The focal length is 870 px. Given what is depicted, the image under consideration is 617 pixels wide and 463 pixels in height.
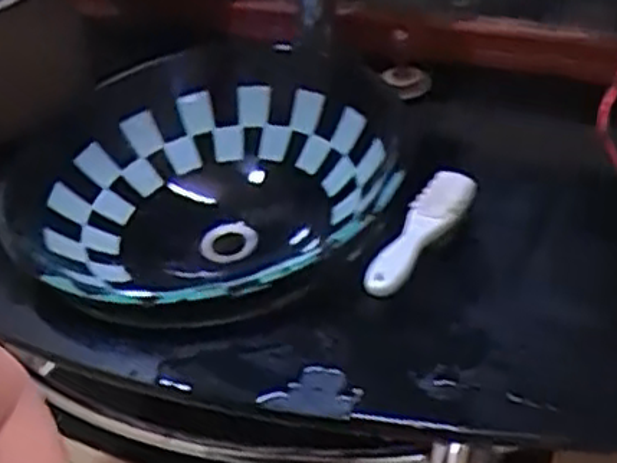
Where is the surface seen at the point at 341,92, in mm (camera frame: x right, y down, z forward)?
(39, -165, 1038)

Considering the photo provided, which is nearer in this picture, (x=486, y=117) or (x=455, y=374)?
(x=455, y=374)

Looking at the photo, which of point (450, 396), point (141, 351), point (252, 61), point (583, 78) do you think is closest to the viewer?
point (450, 396)

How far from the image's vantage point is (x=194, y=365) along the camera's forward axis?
2.366ft

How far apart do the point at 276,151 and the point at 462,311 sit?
0.384 metres

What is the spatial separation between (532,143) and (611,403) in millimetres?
511

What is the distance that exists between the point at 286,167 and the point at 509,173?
11.74 inches

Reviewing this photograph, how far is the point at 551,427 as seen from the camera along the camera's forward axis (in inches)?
24.58

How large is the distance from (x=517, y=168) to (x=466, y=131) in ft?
0.259

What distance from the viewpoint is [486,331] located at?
0.705 meters

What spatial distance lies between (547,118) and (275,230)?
36.4 cm

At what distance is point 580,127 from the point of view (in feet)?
3.364

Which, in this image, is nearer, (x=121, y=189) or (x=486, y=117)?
(x=121, y=189)

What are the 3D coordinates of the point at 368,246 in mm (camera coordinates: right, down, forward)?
(57, 14, 826)

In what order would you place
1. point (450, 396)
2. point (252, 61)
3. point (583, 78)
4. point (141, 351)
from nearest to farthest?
point (450, 396) → point (141, 351) → point (583, 78) → point (252, 61)

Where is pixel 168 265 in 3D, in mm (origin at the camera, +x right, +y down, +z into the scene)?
(-142, 34, 882)

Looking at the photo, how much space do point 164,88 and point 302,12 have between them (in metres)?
0.186

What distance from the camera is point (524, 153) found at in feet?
3.581

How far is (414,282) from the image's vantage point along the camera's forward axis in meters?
0.760

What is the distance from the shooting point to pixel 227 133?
1039 millimetres

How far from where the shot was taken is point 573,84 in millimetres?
978

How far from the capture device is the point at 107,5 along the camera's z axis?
1.178m
